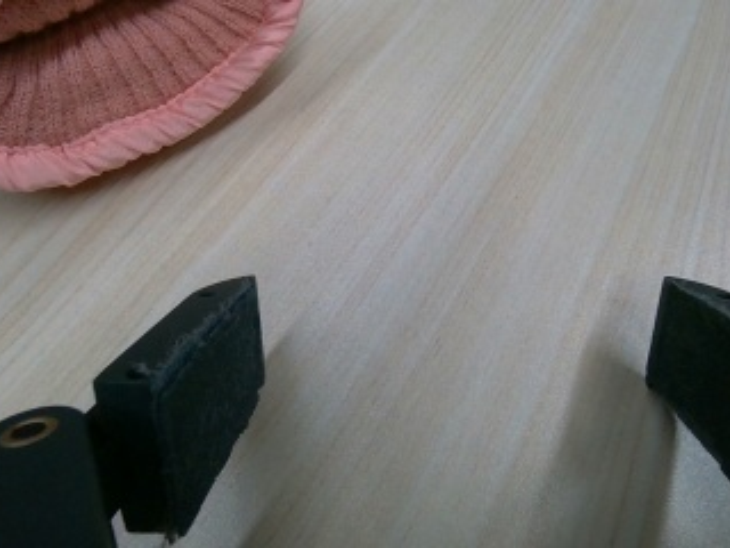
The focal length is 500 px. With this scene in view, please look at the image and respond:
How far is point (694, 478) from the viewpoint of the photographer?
8.9 centimetres

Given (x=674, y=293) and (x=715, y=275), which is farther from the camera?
(x=715, y=275)

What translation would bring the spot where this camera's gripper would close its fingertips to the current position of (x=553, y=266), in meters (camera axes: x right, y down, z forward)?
(0.023, -0.008, 0.002)

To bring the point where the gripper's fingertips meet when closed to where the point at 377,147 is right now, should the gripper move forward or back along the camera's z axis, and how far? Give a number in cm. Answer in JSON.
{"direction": "forward", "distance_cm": 2.2}

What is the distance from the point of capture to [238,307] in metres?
0.081

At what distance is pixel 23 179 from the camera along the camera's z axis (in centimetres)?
11.8

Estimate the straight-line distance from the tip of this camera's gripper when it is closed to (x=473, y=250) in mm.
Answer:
14

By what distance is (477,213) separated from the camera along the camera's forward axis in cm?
12.1

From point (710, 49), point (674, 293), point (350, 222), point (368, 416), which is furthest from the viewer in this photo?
point (710, 49)

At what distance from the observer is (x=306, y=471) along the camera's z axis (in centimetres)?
9.6

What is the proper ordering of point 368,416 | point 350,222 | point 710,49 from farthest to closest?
1. point 710,49
2. point 350,222
3. point 368,416

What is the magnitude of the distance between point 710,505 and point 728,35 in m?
0.143

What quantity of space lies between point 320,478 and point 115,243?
0.075 metres

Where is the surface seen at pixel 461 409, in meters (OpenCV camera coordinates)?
(0.020, 0.028, 0.099)

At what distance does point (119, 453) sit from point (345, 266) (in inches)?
2.51

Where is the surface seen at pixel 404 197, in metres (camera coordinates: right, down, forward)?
(0.010, -0.019, 0.125)

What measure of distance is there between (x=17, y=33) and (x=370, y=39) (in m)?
0.090

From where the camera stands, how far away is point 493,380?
10.1 centimetres

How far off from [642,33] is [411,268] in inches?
4.45

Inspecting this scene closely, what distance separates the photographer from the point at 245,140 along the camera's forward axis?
0.137m

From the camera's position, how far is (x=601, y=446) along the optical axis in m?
0.094

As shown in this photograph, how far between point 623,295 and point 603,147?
45mm

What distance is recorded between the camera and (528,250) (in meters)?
0.115

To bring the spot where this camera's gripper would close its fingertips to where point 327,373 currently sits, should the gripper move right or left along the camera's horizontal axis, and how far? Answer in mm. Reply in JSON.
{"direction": "left", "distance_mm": 29}

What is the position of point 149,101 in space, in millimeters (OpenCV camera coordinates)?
(-53, -43, 127)

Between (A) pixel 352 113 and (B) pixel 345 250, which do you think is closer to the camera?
(B) pixel 345 250
